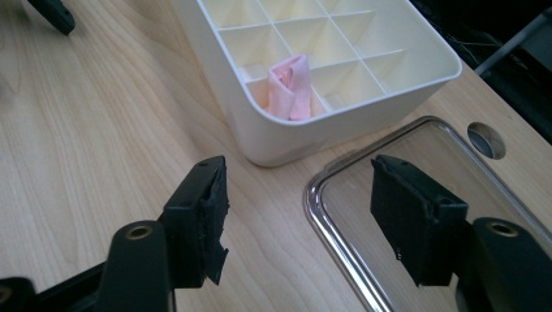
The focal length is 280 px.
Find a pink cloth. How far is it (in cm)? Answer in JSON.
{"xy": [288, 107], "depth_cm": 21.2}
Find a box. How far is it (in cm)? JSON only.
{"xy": [382, 60], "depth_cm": 27.4}
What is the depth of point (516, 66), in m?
1.492
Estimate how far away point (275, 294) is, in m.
0.195
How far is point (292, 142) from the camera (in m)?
0.200
